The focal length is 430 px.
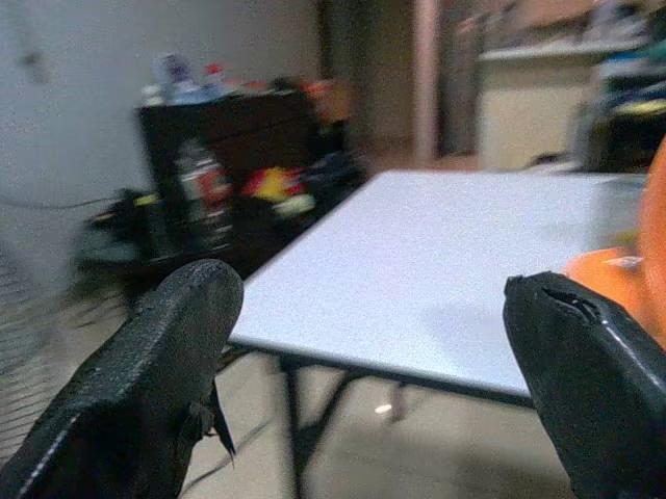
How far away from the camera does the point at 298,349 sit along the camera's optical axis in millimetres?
398

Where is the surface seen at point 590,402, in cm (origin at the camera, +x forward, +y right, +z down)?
(6.9, 4.2, 2.5)

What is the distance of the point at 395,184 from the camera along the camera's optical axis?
2.921 feet

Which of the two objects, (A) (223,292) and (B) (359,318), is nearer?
(A) (223,292)

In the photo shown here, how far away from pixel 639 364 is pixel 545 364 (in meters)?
0.019

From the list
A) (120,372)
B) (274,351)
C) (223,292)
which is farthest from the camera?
(274,351)

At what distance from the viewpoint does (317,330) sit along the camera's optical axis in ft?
1.378

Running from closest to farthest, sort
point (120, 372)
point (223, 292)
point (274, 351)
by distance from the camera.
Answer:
1. point (120, 372)
2. point (223, 292)
3. point (274, 351)

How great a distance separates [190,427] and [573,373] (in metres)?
0.067

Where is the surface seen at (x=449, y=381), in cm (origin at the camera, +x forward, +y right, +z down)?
(33.5, 9.0, 10.4)

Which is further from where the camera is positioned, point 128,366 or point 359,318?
point 359,318

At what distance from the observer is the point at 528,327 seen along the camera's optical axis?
0.088m

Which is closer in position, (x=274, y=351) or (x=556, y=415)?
(x=556, y=415)

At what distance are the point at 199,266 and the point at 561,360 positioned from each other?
0.235 ft

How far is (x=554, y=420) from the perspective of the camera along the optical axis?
7.9cm

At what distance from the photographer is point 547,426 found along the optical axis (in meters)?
0.082

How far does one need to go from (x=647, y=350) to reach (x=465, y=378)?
289 mm

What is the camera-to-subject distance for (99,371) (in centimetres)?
6.2

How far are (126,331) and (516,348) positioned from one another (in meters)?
0.079

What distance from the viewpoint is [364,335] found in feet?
1.332

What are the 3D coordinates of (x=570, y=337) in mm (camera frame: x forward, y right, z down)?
(74, 41, 15)

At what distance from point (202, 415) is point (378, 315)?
367 mm

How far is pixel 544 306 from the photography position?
0.082 meters
